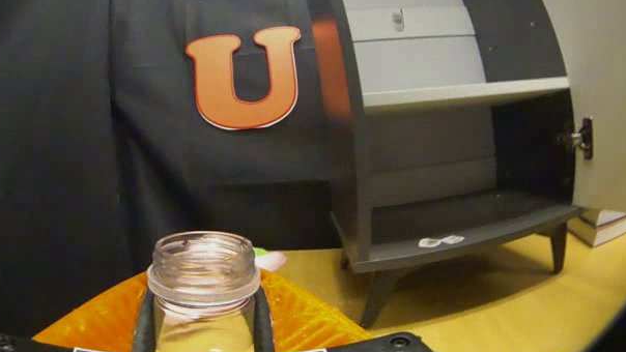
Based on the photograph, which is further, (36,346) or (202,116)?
(202,116)

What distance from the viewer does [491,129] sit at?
2.048ft

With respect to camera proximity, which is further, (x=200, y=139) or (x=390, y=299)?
(x=200, y=139)

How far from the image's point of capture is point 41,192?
611 millimetres

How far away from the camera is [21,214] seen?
55.1cm

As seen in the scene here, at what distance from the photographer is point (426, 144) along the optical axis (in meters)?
0.626

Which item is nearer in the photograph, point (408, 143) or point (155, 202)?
point (408, 143)

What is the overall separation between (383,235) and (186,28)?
33.11 inches

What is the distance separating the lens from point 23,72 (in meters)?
0.531

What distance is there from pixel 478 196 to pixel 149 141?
85.1cm

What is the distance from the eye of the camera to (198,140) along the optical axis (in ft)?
2.809

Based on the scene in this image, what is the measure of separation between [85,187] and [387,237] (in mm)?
781

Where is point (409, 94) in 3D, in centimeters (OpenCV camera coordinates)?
(10.9, -9.3, 34.1)

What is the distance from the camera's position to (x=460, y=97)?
0.343 m

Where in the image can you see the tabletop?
(516, 327)

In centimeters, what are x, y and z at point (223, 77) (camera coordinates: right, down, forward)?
(-23.8, -30.6, 83.8)

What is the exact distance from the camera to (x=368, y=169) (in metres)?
0.342

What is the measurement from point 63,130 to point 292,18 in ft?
2.398
